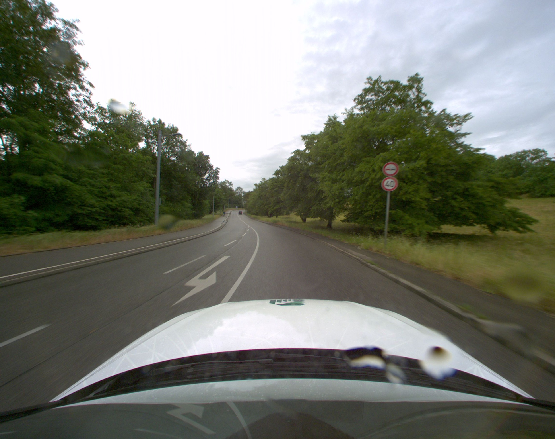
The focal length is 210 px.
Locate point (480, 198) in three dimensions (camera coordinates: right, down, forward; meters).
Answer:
(10.83, -1.09, 11.07)

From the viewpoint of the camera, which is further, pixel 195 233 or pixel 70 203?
pixel 195 233

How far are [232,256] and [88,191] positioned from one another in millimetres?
12317

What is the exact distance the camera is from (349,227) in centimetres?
2860

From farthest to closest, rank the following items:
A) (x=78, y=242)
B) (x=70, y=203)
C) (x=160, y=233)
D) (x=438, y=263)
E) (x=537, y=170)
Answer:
(x=537, y=170) > (x=160, y=233) > (x=70, y=203) > (x=78, y=242) > (x=438, y=263)

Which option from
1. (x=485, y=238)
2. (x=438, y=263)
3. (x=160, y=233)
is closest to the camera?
(x=438, y=263)

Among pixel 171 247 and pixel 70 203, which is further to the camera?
pixel 70 203

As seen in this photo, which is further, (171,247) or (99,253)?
(171,247)

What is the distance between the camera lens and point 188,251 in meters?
10.3

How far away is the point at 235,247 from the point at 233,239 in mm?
4181

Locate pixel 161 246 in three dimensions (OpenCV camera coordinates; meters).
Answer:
(-6.31, 1.46, 11.96)

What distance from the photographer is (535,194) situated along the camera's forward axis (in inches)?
2114

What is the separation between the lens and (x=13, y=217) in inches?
416

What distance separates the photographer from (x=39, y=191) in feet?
40.9

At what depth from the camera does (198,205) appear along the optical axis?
46118mm

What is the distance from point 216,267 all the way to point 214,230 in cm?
1778

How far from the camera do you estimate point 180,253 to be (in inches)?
388

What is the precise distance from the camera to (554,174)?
5096 centimetres

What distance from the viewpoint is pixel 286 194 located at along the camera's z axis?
25.4 m

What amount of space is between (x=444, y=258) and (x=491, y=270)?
101cm

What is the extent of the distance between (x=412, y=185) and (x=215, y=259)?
10.1m

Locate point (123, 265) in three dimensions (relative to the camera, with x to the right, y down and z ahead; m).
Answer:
(-5.23, 1.56, 7.53)

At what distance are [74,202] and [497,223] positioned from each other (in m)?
26.9
